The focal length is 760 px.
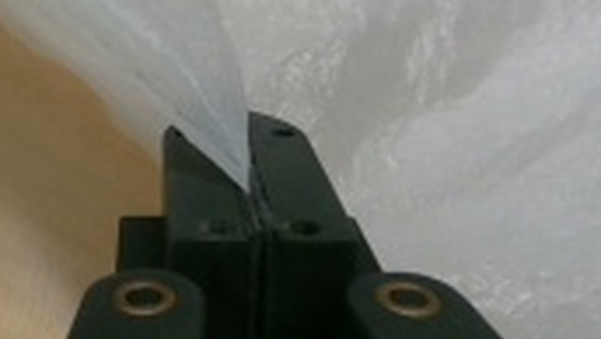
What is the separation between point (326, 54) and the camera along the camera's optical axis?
0.462 feet

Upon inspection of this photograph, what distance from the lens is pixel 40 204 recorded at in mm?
131

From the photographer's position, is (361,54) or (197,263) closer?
(197,263)

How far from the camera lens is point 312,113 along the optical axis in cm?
13.5

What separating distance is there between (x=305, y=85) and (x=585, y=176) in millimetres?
48

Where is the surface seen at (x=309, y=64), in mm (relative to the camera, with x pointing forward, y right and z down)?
(139, 1, -19)

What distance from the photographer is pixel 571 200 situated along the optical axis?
129mm

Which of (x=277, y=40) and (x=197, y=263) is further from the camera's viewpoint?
(x=277, y=40)

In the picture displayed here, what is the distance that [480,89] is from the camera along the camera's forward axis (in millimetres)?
151

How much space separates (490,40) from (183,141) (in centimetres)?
8.2

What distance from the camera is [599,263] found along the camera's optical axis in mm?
119

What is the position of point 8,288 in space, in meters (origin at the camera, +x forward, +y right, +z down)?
(0.123, -0.049, 0.020)

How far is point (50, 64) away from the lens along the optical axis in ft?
0.476

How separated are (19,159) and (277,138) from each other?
0.194 feet

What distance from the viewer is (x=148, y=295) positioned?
7.3 cm

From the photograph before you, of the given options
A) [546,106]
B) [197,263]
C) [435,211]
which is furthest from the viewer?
[546,106]

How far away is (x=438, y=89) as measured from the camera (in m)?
0.148

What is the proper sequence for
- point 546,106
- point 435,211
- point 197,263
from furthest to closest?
point 546,106
point 435,211
point 197,263

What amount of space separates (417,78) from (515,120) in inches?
0.73

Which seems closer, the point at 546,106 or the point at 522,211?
the point at 522,211

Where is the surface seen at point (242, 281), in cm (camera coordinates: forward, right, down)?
(8.0, -0.6, 1.2)

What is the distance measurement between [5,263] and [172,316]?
68 millimetres

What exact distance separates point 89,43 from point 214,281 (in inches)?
2.82
